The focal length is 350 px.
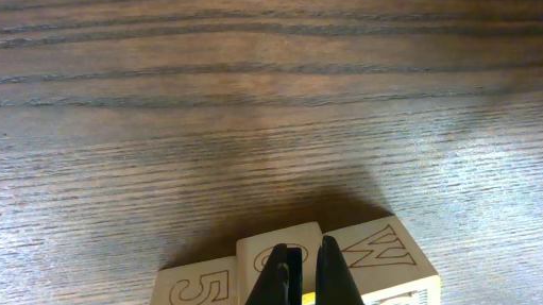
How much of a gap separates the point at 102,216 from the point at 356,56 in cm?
9.6

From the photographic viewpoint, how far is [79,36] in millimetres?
94

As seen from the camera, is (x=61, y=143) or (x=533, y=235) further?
(x=533, y=235)

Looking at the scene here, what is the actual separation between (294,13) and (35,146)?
0.084 metres

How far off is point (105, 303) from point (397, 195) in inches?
4.50

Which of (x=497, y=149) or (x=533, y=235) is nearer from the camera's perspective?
(x=497, y=149)

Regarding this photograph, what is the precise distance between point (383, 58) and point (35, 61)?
0.098 metres

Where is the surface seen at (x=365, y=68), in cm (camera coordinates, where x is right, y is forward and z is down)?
(2.9, 10.4, -2.6)

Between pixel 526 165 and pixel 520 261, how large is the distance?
5.1cm

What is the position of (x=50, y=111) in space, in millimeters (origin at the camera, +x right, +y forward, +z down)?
(-62, 101, -12)

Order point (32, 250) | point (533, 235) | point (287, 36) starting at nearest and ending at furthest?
point (287, 36)
point (32, 250)
point (533, 235)

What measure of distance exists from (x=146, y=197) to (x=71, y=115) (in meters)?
0.033

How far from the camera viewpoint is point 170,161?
0.362ft

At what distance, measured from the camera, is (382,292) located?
0.336ft

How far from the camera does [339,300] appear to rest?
0.066 meters

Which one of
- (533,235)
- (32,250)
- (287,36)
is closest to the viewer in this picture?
(287,36)

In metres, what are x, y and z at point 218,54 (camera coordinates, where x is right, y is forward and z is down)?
(-0.015, 0.098, -0.028)

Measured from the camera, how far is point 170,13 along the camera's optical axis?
3.66 inches

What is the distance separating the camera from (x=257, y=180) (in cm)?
11.6

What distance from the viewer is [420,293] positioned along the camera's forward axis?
4.14 inches

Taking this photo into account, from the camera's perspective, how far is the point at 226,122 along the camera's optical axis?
0.351 ft

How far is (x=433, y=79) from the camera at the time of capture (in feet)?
0.353
